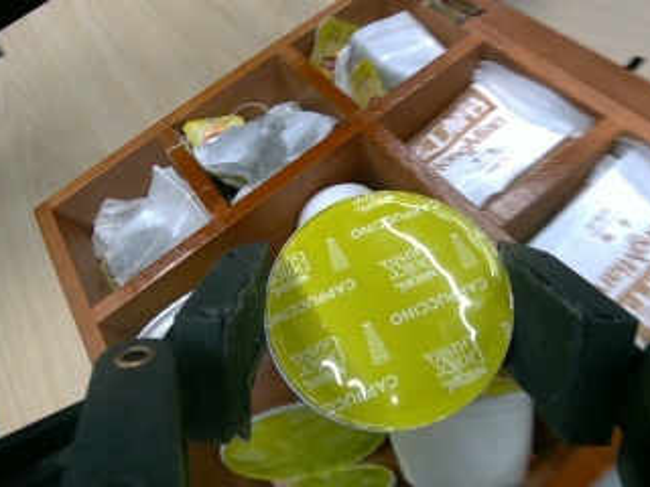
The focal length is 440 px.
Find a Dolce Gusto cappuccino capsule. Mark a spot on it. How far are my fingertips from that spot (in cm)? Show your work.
Where the fingertips would meet: pixel (377, 269), depth ≈ 11.2 cm
Dolce Gusto cappuccino capsule: pixel (388, 303), depth ≈ 8.5 cm
Forward = object depth − fingertip depth = 8.5 − 11.2 = -2.7 cm
Right of the fingertips ≈ 0.0 cm
Down from the fingertips ≈ 0.5 cm
Total distance = √(forward² + right² + down²) = √((-2.7)² + 0.0² + 0.5²) = 2.7 cm
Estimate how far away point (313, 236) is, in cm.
9.1
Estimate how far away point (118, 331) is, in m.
0.158
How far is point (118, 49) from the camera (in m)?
0.307
